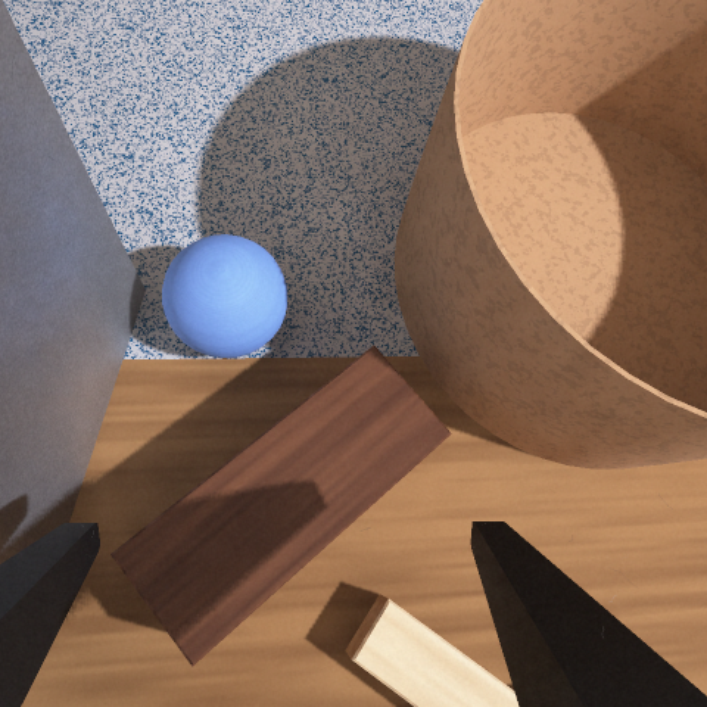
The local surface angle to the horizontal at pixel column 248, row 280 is 24 deg.
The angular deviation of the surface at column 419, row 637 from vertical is 89 deg.
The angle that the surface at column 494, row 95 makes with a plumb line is 2 deg.
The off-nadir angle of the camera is 19 deg.
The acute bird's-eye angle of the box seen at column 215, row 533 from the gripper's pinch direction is 40 deg.
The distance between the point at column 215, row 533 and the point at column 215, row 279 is 7.6 cm.
